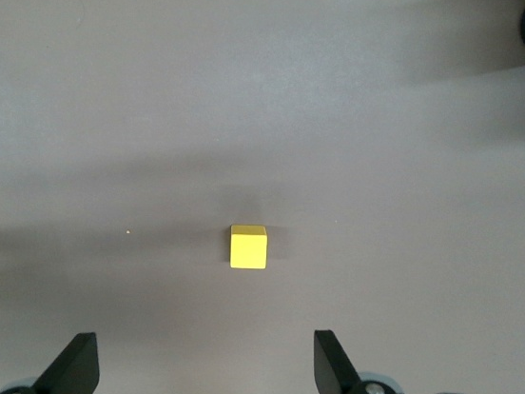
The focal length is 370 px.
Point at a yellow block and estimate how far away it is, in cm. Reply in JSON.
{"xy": [248, 238], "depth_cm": 51.2}
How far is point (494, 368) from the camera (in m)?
0.599
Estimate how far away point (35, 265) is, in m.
0.574
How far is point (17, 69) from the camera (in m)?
0.507
